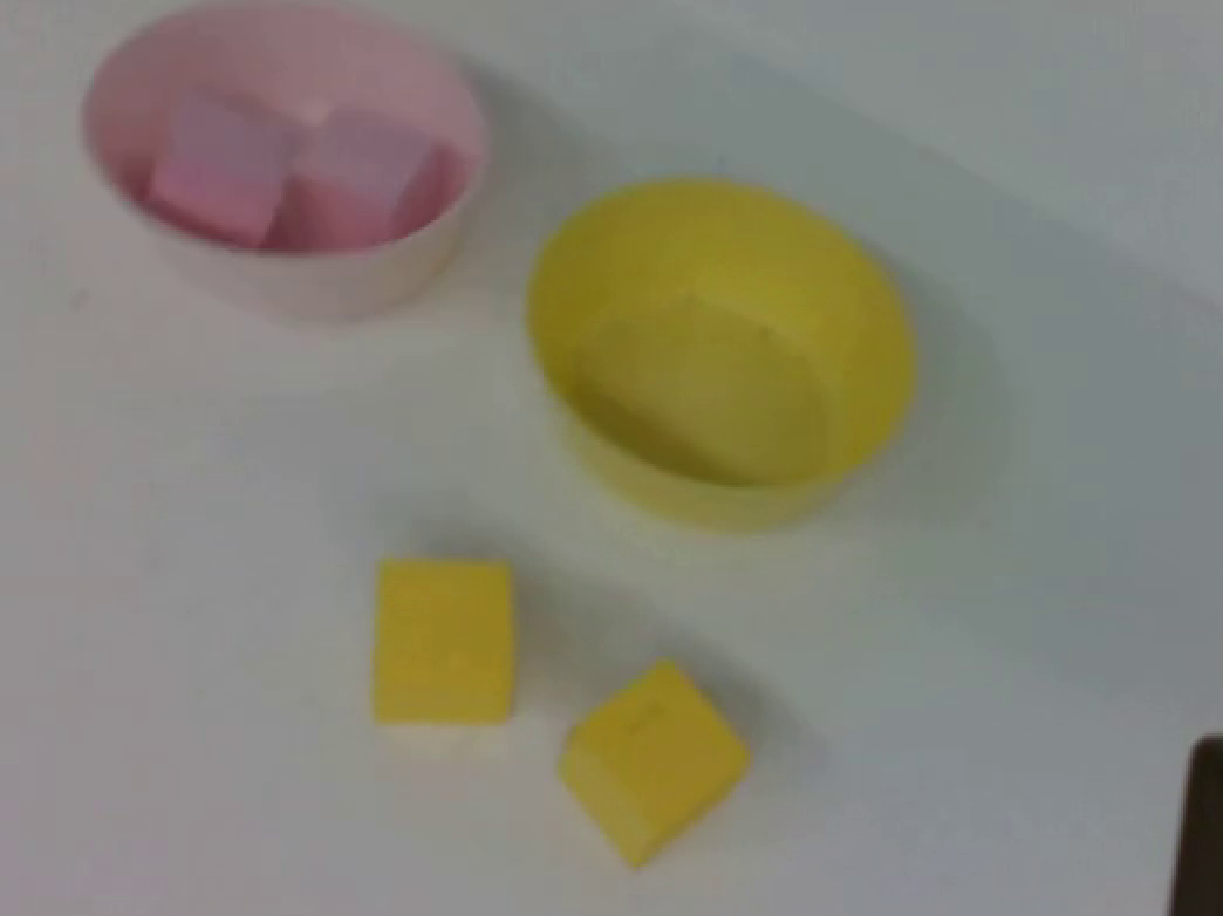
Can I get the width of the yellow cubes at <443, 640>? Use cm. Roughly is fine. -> 4
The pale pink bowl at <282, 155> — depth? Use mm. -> 498
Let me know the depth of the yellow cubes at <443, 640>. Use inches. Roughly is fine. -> 15
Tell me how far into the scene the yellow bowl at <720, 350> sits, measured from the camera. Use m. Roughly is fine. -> 0.51
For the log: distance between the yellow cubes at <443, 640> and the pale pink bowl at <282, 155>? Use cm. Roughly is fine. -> 20
